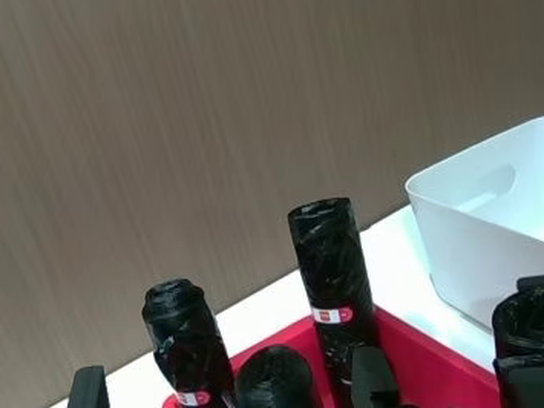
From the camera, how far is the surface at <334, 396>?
Approx. 17.8 in.

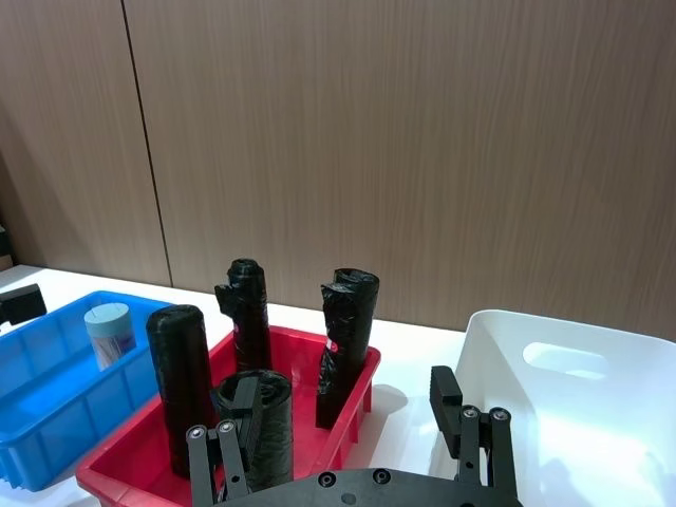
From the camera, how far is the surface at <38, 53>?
Approx. 25.9 in.

